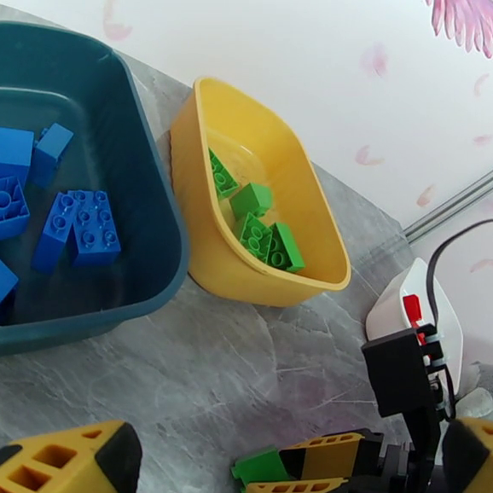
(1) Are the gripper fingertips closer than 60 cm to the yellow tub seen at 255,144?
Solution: Yep
